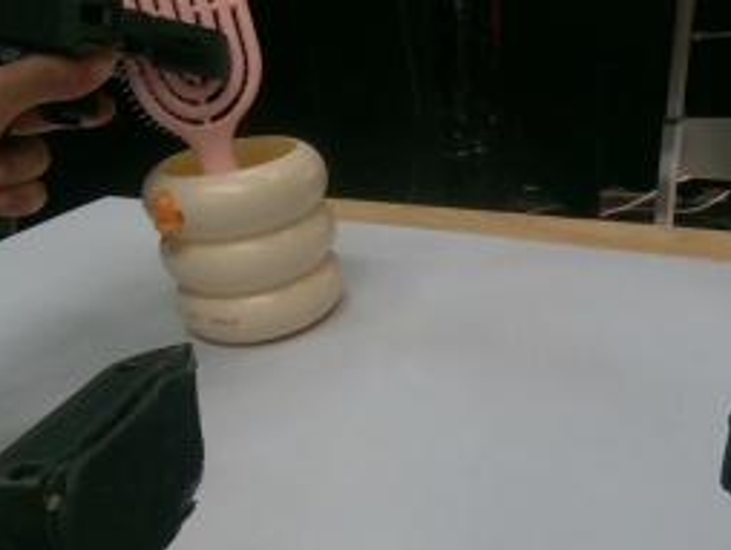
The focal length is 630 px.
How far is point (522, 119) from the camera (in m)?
2.040
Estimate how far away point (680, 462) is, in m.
0.246
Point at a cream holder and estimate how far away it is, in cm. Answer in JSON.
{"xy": [246, 223], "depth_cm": 32.2}
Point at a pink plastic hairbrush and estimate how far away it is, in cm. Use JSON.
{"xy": [200, 107], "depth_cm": 31.9}
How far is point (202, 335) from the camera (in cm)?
36.6
